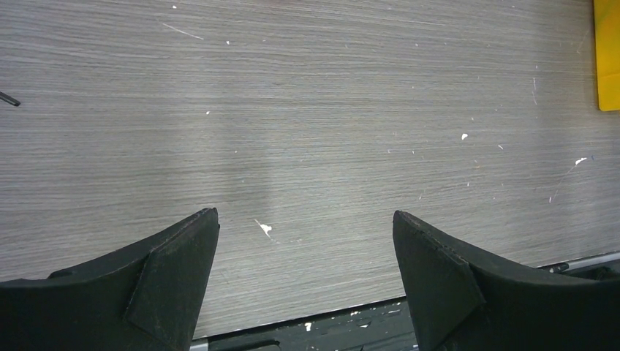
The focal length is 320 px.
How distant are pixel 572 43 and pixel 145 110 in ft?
1.940

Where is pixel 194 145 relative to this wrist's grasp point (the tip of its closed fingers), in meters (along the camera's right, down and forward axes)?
(-0.108, -0.049, 0.151)

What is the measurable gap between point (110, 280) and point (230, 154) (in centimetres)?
24.9

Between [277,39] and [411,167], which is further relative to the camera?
[411,167]

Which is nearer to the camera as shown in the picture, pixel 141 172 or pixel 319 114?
pixel 141 172

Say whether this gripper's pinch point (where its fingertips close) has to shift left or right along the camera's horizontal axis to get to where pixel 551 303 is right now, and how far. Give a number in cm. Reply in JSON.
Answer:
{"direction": "right", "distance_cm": 4.3}

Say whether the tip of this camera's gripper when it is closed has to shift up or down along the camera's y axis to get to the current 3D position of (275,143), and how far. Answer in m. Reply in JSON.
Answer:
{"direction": "up", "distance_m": 0.053}

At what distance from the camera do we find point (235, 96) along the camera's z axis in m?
0.312

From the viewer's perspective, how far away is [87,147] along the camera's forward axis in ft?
0.892

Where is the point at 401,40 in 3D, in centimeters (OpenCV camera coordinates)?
(10.9, -16.3, 37.3)

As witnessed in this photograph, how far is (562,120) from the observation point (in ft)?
1.528

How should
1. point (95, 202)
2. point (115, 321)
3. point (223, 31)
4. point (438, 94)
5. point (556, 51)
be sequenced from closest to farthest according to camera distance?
point (115, 321) → point (95, 202) → point (223, 31) → point (438, 94) → point (556, 51)

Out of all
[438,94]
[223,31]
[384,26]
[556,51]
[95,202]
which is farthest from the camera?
[556,51]

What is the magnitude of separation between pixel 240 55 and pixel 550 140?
45.2 cm

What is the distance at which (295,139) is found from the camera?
0.332 metres

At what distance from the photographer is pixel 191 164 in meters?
0.300

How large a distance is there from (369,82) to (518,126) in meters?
0.239

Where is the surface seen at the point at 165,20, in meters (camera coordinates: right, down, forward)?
(-0.134, -0.146, 0.290)

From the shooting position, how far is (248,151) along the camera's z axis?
317mm

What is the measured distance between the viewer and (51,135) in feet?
0.864

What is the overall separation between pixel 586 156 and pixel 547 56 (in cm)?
16.8

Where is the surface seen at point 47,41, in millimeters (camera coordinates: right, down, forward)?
(-220, -114, 261)

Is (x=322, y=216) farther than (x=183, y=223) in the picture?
Yes

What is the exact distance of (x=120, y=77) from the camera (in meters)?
0.279

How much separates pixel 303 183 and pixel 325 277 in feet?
0.349

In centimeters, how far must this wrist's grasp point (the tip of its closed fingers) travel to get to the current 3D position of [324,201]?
19.6

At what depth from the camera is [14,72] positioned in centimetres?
25.5
